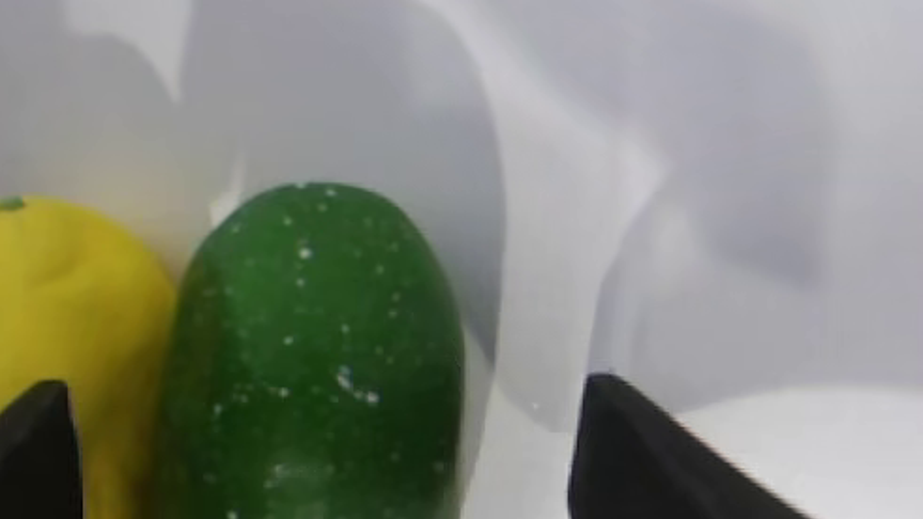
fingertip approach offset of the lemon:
1.7 cm
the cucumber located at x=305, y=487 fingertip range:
1.1 cm
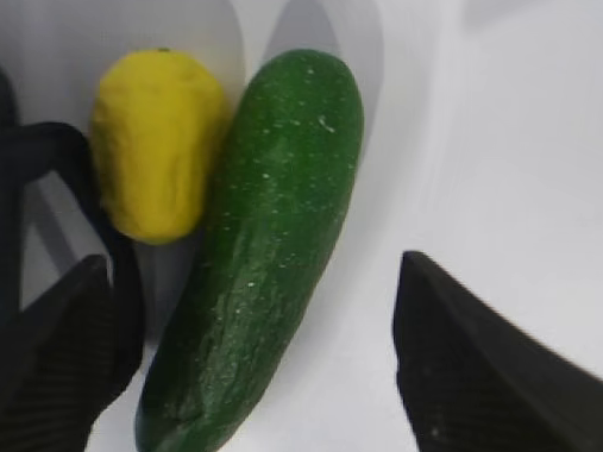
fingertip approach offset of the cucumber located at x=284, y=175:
6.2 cm
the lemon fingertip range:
9.0 cm
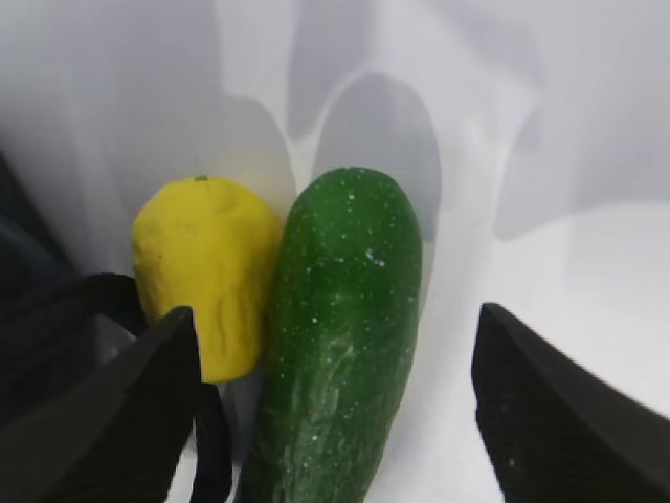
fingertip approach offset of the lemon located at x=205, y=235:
3.9 cm
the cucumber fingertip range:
1.5 cm
